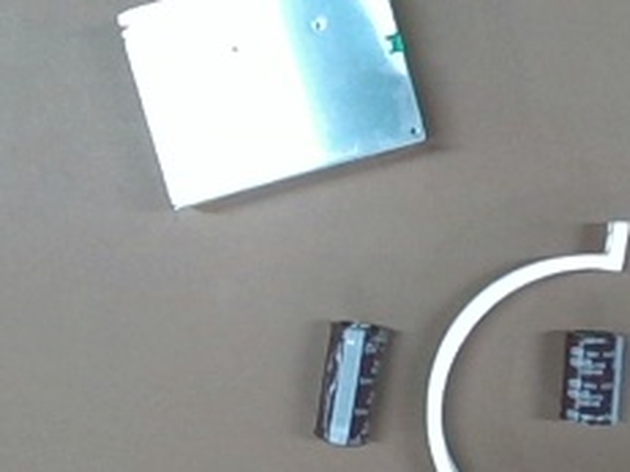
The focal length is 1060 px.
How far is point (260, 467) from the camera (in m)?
0.58
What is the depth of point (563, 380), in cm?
56.9
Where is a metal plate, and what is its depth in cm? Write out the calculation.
Location: (274, 77)
Endpoints: (145, 113), (401, 40)
Span in the image = sqrt((401 - 145)^2 + (113 - 40)^2) = 266 px
Real span: about 13.1 cm
Distance = focal length * real span / span in the image = 1060 * 13.1 / 266 = 52.2 cm
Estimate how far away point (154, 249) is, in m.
0.56
